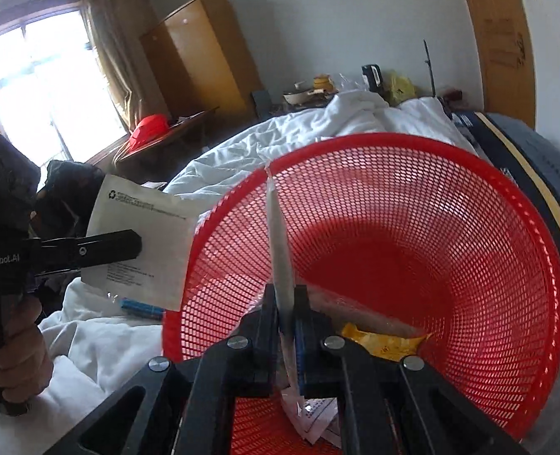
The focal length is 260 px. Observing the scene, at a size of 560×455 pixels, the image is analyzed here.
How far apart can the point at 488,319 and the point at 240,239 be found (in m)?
0.27

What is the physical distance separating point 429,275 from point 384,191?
0.11m

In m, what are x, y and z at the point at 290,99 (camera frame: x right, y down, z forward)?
(0.083, -1.100, 2.002)

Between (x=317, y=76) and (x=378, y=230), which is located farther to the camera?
(x=317, y=76)

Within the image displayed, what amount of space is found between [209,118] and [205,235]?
2.07m

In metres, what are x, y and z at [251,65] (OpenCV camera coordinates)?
(-0.302, -1.667, 2.233)

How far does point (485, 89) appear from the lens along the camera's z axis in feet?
5.13

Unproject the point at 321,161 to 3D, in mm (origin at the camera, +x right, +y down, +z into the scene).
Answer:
(46, -73, 276)

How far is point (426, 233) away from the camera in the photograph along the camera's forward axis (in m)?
0.25

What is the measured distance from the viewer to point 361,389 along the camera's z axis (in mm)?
55

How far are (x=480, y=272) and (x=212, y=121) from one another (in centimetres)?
224.9

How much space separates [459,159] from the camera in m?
0.19

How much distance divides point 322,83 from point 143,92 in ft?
5.54

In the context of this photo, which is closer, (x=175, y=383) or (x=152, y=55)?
(x=175, y=383)

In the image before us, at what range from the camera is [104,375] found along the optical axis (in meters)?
0.20

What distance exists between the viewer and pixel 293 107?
2.07 meters

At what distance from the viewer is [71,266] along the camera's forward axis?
116mm

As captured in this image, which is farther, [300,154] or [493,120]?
[493,120]

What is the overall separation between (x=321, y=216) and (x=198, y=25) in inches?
94.38

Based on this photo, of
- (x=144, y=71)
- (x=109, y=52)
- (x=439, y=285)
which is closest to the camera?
(x=439, y=285)

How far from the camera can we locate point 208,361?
6.8cm

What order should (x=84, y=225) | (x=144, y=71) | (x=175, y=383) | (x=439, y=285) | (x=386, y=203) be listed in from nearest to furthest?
(x=175, y=383) → (x=439, y=285) → (x=386, y=203) → (x=84, y=225) → (x=144, y=71)

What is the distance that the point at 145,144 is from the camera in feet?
5.51
